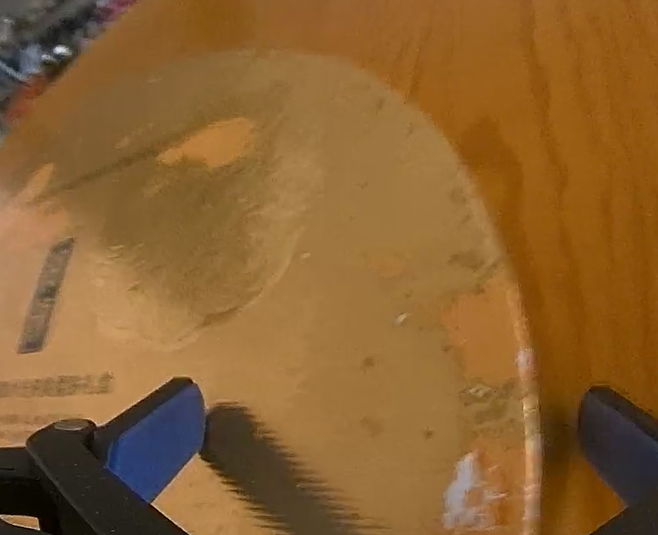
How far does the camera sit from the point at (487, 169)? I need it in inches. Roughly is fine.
7 in.
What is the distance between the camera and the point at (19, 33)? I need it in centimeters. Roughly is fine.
281 cm.
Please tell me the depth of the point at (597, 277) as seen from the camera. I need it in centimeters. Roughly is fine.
14 cm.
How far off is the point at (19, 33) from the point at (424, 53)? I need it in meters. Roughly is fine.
3.25 m.
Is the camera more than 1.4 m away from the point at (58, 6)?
Yes.
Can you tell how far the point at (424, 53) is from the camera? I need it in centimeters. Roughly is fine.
22 cm.
